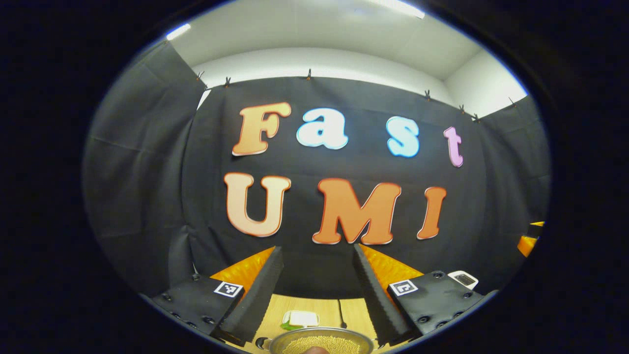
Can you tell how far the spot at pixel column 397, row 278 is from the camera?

Roughly 7.4 centimetres from the viewpoint.

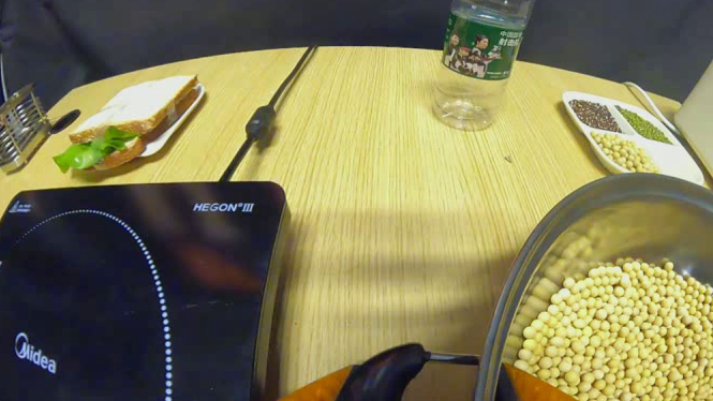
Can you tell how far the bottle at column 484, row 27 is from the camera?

Roughly 20.3 centimetres from the viewpoint.

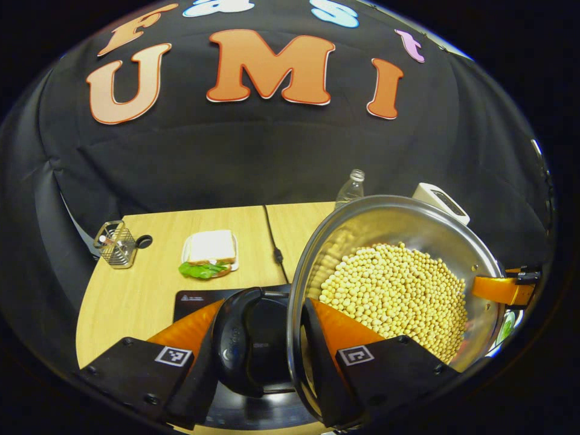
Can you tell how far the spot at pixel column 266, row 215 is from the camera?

Roughly 45.8 centimetres from the viewpoint.

